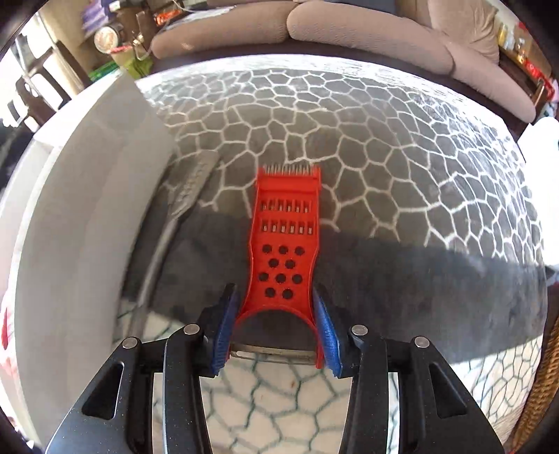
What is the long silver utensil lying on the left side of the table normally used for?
Eating or serving food
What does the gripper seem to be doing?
It seems to be reaching for the red object on the table to pick it up.
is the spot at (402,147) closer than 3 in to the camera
No.
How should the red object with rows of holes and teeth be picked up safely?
Hold it by the open handle end and keep clear of the toothed end.
